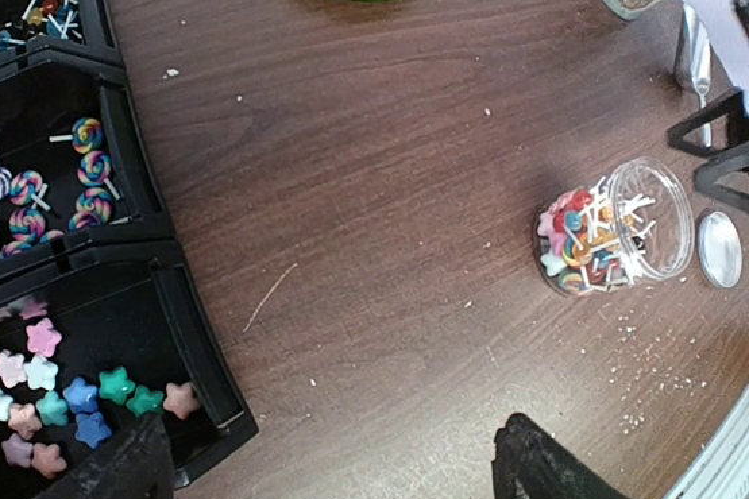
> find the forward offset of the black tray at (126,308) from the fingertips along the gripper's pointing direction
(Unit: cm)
14.5 cm
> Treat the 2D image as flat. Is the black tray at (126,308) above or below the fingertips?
above
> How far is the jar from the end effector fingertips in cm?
24.4 cm
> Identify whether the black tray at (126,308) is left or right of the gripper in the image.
left
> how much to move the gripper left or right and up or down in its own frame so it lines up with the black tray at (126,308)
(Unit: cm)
left 12.7 cm, down 7.6 cm
